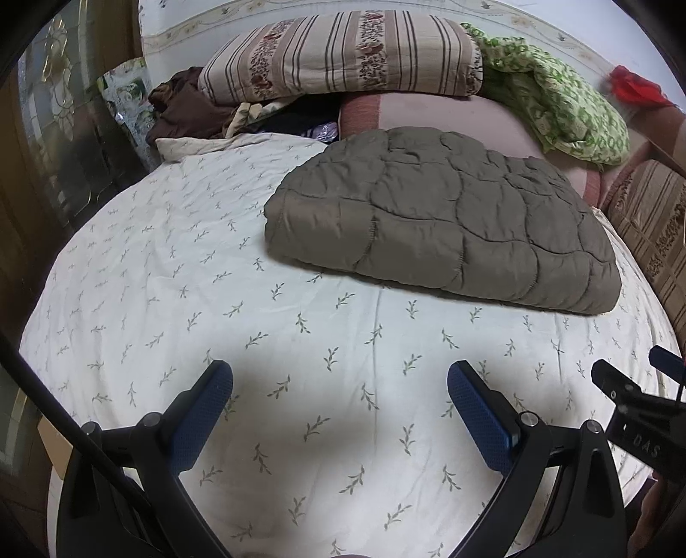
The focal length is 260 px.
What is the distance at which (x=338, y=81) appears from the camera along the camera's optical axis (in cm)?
50.1

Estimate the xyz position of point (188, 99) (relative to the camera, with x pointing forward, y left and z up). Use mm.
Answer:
(511, 434, 534)

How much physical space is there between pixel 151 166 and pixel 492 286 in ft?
3.79

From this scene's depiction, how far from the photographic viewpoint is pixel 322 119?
0.63m

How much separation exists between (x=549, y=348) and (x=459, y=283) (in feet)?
0.50

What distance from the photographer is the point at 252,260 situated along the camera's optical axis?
1.102 ft

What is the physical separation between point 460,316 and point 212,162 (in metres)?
0.64

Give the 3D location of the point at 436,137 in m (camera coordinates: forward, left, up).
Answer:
(0.376, -0.162, 0.255)

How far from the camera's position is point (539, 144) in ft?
1.55

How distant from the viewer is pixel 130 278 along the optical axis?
306mm

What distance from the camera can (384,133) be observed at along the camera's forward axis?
0.41m

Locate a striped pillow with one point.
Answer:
[344, 56]

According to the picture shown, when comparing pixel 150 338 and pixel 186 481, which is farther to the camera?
pixel 150 338

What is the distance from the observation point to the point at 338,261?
0.29 meters

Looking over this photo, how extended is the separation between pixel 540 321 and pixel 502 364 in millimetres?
106

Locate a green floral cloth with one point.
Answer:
[566, 103]

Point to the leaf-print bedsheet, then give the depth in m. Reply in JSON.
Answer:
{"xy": [171, 274], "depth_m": 0.313}

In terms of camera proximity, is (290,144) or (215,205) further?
(290,144)

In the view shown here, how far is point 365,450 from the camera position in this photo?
0.614ft

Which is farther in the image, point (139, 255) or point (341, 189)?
point (139, 255)
